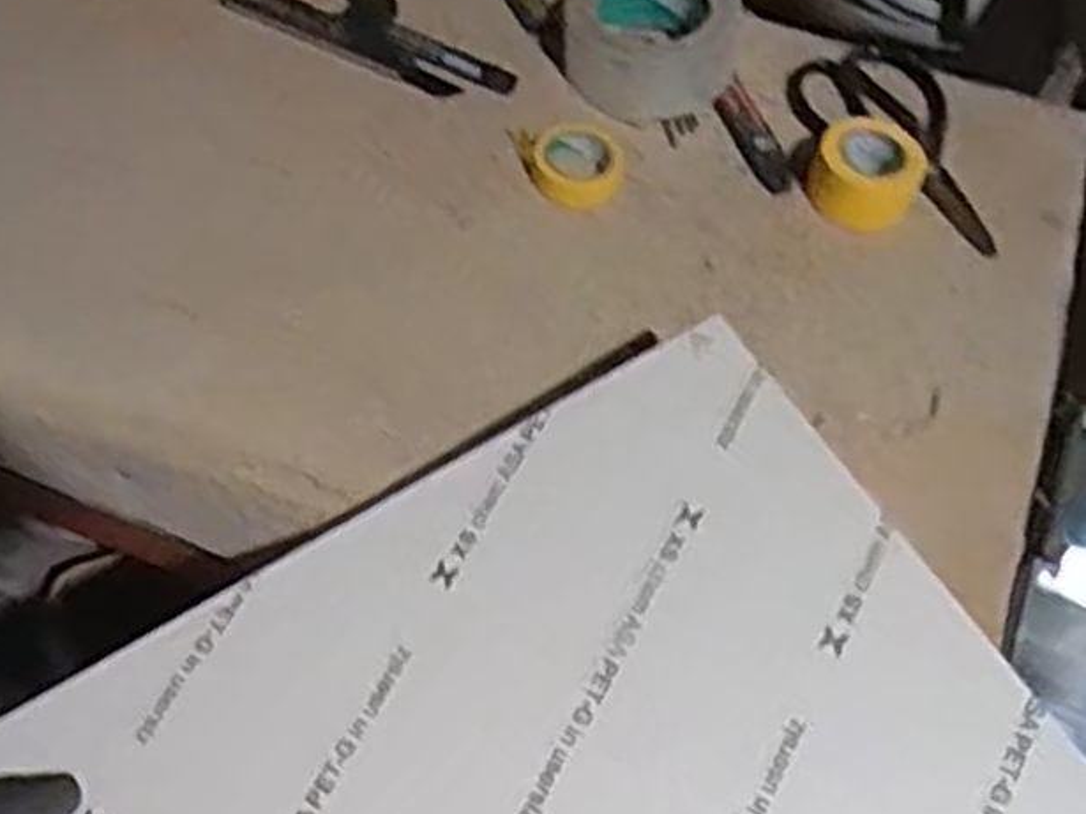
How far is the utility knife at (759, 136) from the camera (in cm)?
82.7
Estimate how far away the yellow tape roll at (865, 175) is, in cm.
78.8
